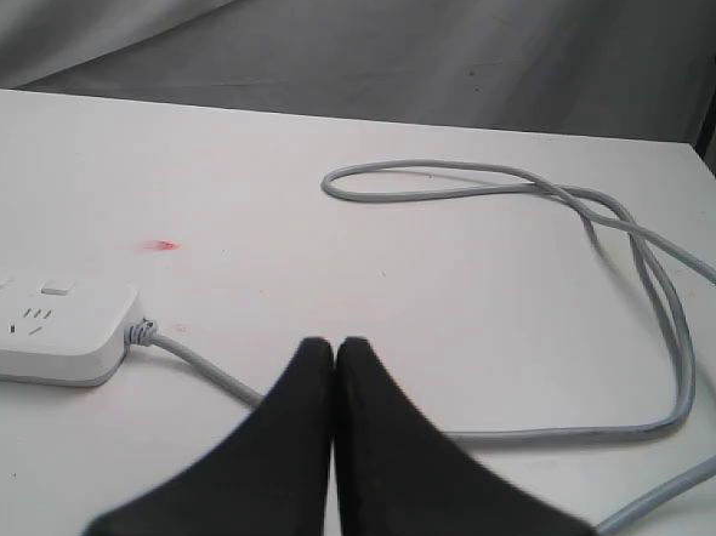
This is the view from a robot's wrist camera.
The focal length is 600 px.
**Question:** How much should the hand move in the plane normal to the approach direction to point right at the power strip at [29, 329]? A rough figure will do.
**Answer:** Move the gripper 7 in to the left and 4 in down.

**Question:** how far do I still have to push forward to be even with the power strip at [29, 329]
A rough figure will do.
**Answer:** That'd be 8 in.

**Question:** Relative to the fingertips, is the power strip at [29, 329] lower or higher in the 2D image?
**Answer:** The power strip at [29, 329] is higher in the 2D image.

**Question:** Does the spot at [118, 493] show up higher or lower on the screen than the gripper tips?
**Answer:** The spot at [118, 493] is lower in the image.

